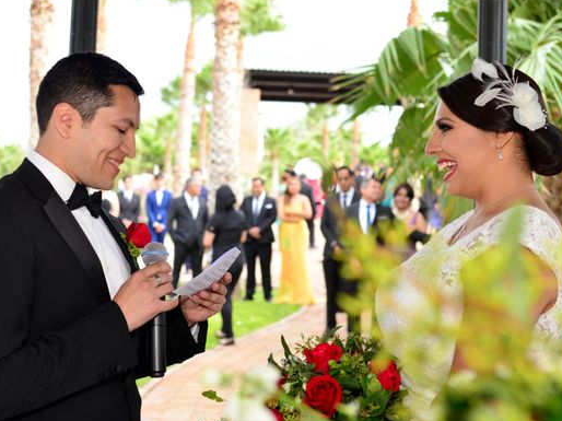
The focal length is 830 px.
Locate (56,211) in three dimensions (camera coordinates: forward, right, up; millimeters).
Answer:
(2222, -601, -3)

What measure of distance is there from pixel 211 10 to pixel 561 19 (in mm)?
26294

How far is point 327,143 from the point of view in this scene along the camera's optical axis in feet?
250

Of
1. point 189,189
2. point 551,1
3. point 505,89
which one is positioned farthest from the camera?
point 189,189

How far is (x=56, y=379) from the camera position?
1989 mm

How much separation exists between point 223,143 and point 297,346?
14.4 meters

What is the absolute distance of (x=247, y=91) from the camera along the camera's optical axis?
26.8 metres

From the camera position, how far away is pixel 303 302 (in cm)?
1466

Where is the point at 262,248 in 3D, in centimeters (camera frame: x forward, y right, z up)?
(1457, -32, -67)

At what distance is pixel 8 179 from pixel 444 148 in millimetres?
1271

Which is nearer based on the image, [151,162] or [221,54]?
[221,54]

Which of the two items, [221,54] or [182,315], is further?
[221,54]

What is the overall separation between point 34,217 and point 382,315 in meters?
1.01

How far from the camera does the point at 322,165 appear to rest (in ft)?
4.98

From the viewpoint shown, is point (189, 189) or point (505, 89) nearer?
point (505, 89)

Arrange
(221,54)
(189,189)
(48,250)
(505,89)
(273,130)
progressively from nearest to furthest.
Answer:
(48,250)
(505,89)
(189,189)
(221,54)
(273,130)

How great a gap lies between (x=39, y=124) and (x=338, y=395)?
1.15 meters

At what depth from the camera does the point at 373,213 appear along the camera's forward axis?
10.6 metres

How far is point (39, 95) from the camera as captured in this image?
2372 mm

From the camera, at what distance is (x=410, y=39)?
7.48 metres

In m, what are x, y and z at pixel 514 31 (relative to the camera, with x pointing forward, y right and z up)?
(6.83, 1.93, 1.48)

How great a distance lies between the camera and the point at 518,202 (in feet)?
1.93

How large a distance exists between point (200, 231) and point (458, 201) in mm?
7846
